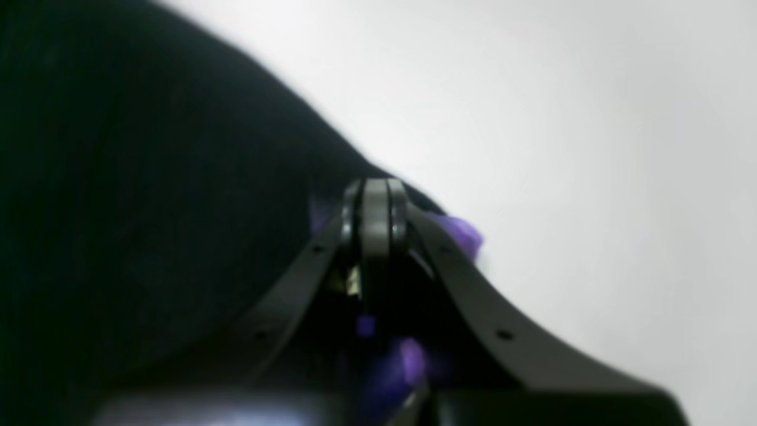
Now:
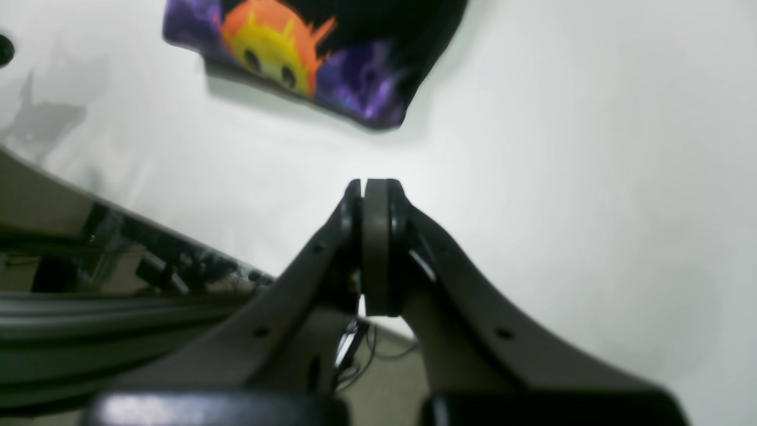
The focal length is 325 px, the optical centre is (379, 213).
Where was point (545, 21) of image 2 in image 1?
[552, 305]
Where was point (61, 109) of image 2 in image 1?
out of view
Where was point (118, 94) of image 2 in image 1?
out of view
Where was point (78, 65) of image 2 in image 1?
out of view
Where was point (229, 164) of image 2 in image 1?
out of view
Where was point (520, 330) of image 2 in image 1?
on the gripper
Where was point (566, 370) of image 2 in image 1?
on the gripper
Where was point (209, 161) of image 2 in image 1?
out of view
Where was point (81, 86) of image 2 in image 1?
out of view
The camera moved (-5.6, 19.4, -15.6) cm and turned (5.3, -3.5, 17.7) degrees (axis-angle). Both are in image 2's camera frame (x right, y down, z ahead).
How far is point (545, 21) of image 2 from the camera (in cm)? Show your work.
In image 1: (552, 305)
Lens distortion: small
Without the rotation = (552, 305) rotated by (-5.3, 3.5, -17.7) degrees = (609, 278)
Disparity in y = 278 - 21 = 257 px
Pixels from centre = 278 - 213 = 65 px
Depth = (focal length × move down - pixels from centre × move ahead) / disparity = (325 × 19.4 - 65 × (-15.6)) / 257 = (6305 - (-1014)) / 257 = 7319 / 257 = 28.5 cm
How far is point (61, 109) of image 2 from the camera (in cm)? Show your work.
In image 1: out of view, so can't triangulate
Depth ≈ 32.6 cm
